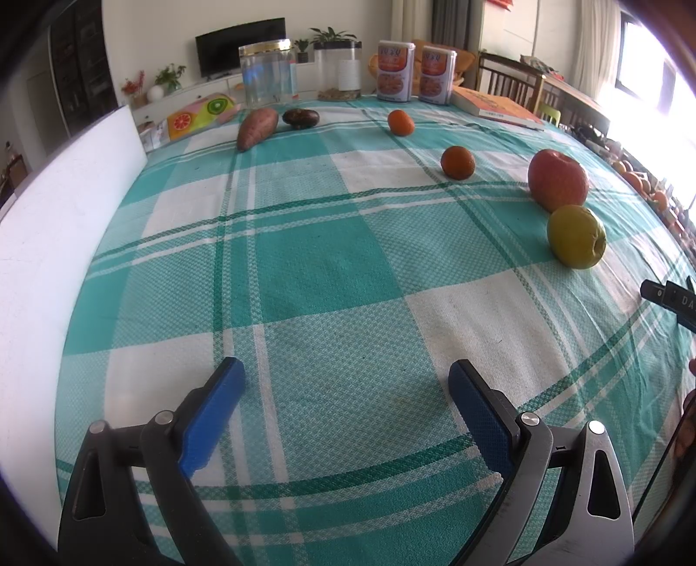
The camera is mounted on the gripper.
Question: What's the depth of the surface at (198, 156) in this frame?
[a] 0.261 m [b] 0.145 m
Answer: [a] 0.261 m

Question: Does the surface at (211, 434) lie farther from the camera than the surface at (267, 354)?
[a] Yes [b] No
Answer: [b] No

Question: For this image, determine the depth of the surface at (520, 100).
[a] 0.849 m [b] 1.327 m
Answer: [b] 1.327 m

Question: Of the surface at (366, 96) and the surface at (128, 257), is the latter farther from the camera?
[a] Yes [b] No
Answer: [b] No

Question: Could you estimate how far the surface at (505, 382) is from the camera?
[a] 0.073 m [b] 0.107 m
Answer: [b] 0.107 m

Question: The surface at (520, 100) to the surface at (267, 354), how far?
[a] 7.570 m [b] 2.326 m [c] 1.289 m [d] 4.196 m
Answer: [b] 2.326 m

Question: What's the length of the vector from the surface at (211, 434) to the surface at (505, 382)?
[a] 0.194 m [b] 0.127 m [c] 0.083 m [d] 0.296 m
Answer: [b] 0.127 m

